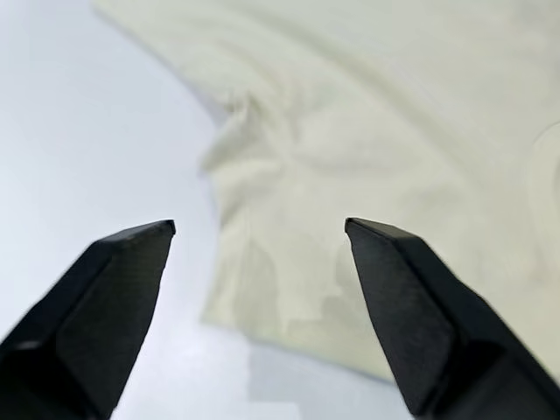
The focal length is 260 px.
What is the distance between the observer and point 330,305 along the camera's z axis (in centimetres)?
15.0

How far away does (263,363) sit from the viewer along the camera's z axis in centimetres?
14.1

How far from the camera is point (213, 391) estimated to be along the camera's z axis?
137 millimetres

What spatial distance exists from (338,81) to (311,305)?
167 millimetres

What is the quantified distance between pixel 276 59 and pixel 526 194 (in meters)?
0.20

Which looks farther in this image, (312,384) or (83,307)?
(312,384)

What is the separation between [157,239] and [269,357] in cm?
9.3

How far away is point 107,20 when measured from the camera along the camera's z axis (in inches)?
9.78

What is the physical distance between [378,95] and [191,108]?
0.466 feet

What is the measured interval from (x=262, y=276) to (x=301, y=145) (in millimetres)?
97

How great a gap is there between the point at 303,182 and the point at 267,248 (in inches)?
2.07

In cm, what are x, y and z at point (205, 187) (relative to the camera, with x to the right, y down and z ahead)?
(-5.1, -2.3, 17.9)

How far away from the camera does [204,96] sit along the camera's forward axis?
0.21 m

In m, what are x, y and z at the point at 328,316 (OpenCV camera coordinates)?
(0.027, 0.053, 0.148)

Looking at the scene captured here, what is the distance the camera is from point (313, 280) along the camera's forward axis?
0.16m

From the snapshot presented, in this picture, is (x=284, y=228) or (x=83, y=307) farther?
(x=284, y=228)

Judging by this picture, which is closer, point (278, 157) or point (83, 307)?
point (83, 307)

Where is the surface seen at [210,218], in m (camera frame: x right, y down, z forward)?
(-0.045, -0.002, 0.171)

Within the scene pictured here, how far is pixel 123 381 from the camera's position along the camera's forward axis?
0.226ft

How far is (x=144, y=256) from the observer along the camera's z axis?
7.9 cm

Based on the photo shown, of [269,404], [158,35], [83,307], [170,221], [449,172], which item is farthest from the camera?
[158,35]

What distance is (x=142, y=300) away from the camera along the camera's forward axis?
3.03 inches

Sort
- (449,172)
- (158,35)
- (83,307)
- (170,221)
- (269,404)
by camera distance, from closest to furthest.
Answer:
(83,307) < (170,221) < (269,404) < (449,172) < (158,35)
